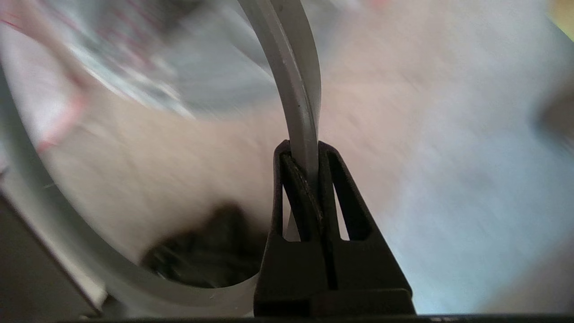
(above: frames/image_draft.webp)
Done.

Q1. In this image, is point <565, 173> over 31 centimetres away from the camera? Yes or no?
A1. Yes

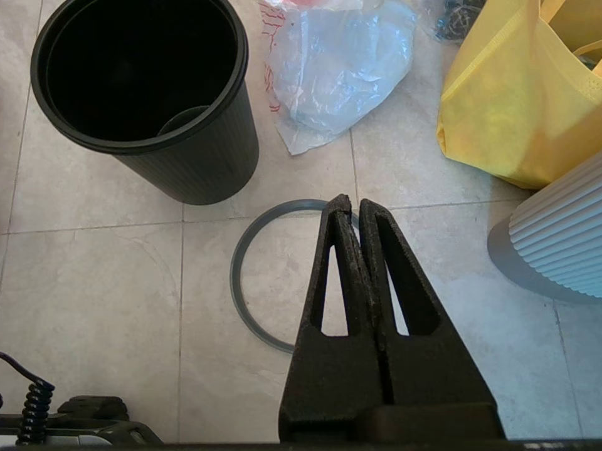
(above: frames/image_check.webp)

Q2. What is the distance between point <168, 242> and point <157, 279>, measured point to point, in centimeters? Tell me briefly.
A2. The actual distance between point <168, 242> and point <157, 279> is close to 6.3 centimetres.

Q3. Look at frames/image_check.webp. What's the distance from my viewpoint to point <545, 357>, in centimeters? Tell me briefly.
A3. In camera coordinates, point <545, 357> has a depth of 60.4 centimetres.

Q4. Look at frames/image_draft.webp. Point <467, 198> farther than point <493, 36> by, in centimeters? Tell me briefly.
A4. The additional distance from the camera to point <467, 198>, beyond point <493, 36>, is 19.2 centimetres.

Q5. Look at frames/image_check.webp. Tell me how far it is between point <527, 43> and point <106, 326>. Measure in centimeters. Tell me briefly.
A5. The straight-line distance between point <527, 43> and point <106, 326> is 72.5 centimetres.

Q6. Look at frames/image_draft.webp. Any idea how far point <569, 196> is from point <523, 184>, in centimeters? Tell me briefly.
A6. The direct distance between point <569, 196> and point <523, 184> works out to 11.2 centimetres.

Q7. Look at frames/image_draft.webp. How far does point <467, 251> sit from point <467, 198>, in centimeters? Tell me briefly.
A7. The estimated distance from point <467, 251> to point <467, 198> is 18.2 centimetres.

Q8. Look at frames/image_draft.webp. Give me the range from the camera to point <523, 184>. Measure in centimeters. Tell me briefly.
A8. Relative to the camera, point <523, 184> sits at a depth of 60.5 centimetres.

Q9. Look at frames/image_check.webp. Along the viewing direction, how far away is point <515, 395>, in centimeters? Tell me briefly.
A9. The estimated depth of point <515, 395> from the camera is 59.3 centimetres.

